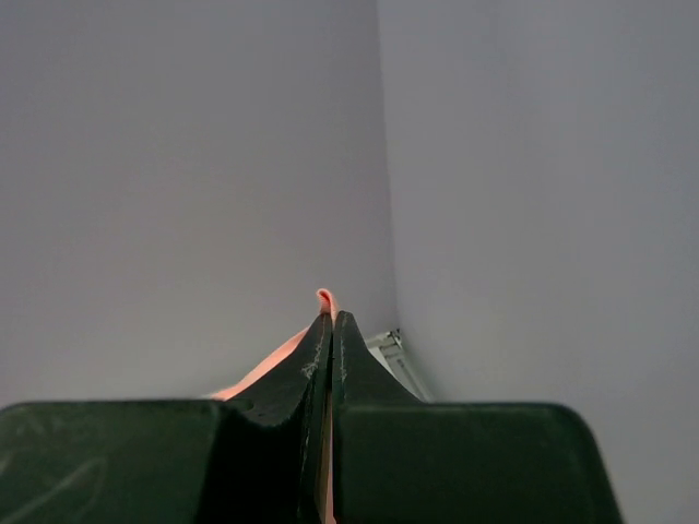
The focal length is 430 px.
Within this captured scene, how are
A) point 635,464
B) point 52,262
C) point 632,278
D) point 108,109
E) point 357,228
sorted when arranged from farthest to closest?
point 357,228 → point 52,262 → point 108,109 → point 635,464 → point 632,278

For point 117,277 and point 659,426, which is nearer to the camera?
point 659,426

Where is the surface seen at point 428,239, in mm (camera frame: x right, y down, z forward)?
(126, -42, 706)

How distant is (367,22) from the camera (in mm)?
629

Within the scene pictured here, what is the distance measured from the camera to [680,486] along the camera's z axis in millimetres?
369

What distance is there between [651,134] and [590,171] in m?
0.062

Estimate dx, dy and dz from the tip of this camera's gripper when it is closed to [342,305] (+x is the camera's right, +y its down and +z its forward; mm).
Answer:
(-14, 66, 777)

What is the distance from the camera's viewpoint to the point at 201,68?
582 millimetres

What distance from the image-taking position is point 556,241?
425 mm

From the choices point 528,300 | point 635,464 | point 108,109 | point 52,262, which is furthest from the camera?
point 52,262

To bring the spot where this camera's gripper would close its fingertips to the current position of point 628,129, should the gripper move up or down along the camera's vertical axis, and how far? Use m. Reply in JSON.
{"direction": "up", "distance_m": 0.120}

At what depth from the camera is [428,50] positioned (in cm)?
53.4

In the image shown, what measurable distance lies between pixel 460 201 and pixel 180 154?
410 millimetres

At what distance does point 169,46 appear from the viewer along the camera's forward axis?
21.85 inches

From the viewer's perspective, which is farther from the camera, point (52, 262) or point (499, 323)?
point (52, 262)

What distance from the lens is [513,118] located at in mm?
430

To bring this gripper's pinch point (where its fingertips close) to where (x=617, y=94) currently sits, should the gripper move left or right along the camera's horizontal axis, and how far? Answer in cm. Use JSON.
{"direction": "right", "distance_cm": 20.3}

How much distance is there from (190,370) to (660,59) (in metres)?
0.868

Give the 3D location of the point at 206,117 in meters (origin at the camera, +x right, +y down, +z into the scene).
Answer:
(-0.209, -0.213, 0.620)

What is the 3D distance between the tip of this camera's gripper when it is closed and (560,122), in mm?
328

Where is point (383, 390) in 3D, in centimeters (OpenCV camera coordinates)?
(0.6, 2.4, 8.2)

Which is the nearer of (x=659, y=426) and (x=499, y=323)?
(x=659, y=426)

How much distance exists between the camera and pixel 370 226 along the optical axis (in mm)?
838

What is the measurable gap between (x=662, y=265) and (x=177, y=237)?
0.649m

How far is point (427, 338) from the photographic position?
33.26 inches

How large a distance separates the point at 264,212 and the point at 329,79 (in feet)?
0.786

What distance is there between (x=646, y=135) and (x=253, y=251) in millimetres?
611
